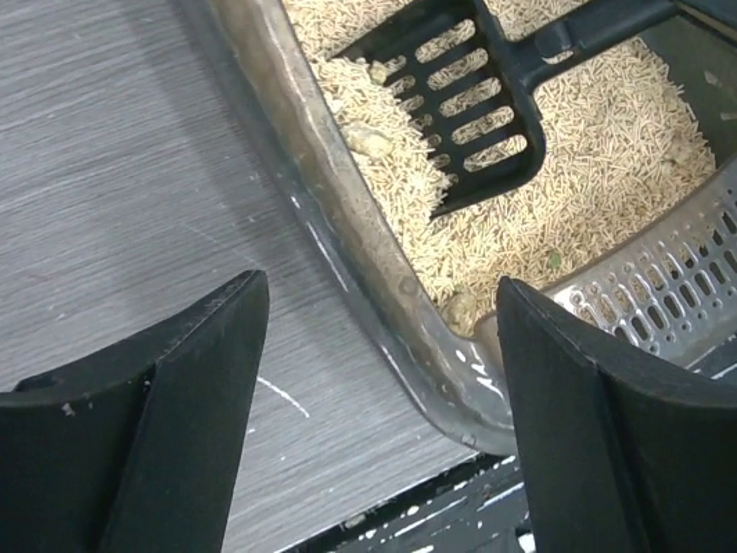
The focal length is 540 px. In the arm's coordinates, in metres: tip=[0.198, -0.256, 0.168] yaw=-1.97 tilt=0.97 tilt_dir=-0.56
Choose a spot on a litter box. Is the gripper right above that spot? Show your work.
Litter box: pixel (687, 282)
Spot straight below the gripper: (334, 273)
Offset right in the picture ≈ 0.167 m
Offset up in the picture ≈ -0.003 m
Picture right, in the arm's axes = (cos(yaw), sin(yaw)) = (cos(-1.97), sin(-1.97)) = (-0.389, -0.921)
Picture up, in the arm's axes = (-sin(yaw), cos(yaw)) = (0.921, -0.389)
Move = offset right × picture right + offset up × picture up = 0.167 × (-0.389, -0.921) + (-0.003) × (0.921, -0.389) = (-0.068, -0.153) m
Goal = tip + move = (0.198, -0.256) + (-0.068, -0.153) = (0.130, -0.409) m
Distance to move = √((-0.068)² + (-0.153)²) = 0.167 m
Lined up (within 0.02 m)? 0.167 ≥ 0.02, so no
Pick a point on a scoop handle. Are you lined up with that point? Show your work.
Scoop handle: pixel (626, 9)
Spot straight below the gripper: (334, 273)
Offset right in the picture ≈ 0.107 m
Offset up in the picture ≈ 0.107 m
Picture right, in the arm's axes = (cos(yaw), sin(yaw)) = (cos(-1.97), sin(-1.97)) = (-0.389, -0.921)
Picture up, in the arm's axes = (-sin(yaw), cos(yaw)) = (0.921, -0.389)
Move = offset right × picture right + offset up × picture up = 0.107 × (-0.389, -0.921) + 0.107 × (0.921, -0.389) = (0.057, -0.140) m
Goal = tip + move = (0.198, -0.256) + (0.057, -0.140) = (0.255, -0.396) m
Distance to move = √(0.057² + (-0.140)²) = 0.151 m
Lined up (within 0.02 m)? 0.151 ≥ 0.02, so no
